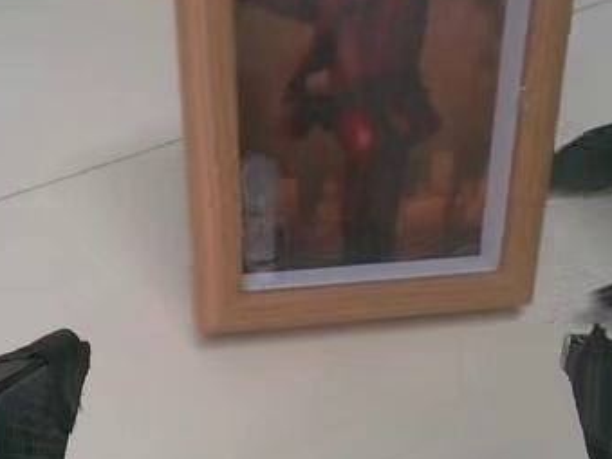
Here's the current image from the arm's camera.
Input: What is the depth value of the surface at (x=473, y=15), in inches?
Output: Approximately 8.3 in.
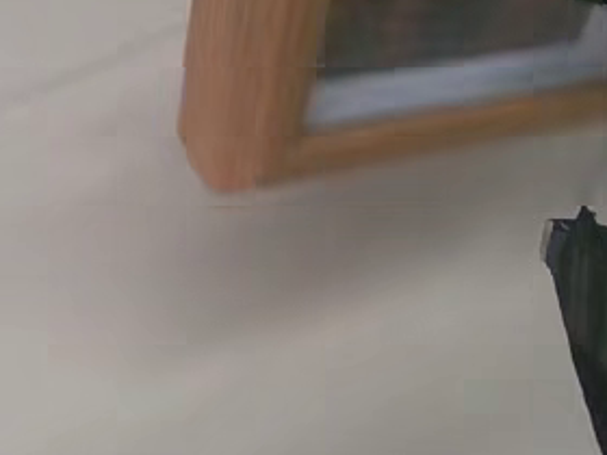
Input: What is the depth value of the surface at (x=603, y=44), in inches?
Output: Approximately 8.1 in.
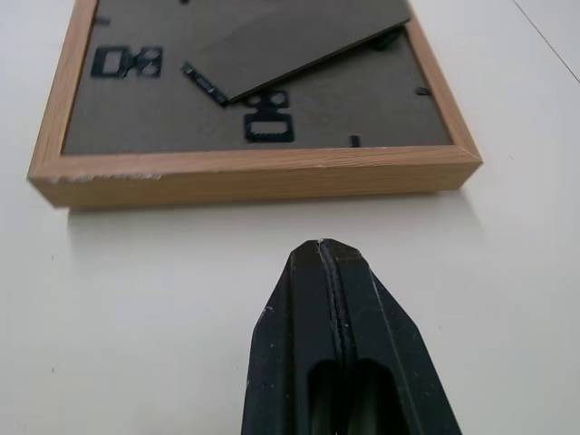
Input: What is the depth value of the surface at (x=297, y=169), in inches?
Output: Approximately 5.4 in.
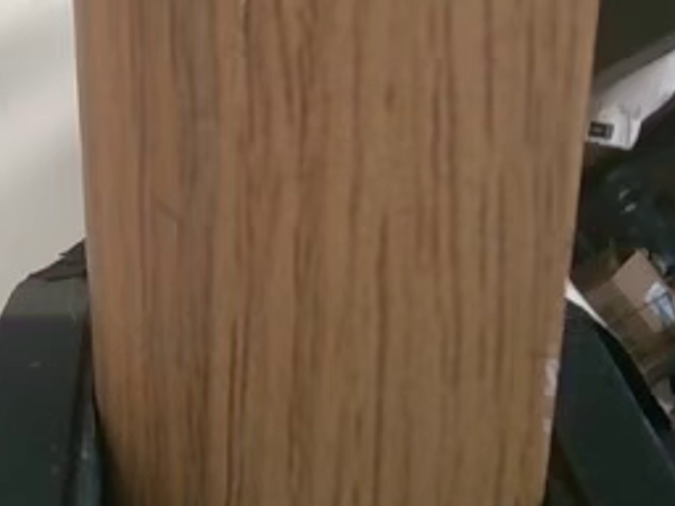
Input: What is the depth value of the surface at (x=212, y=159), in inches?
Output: Approximately 2.4 in.
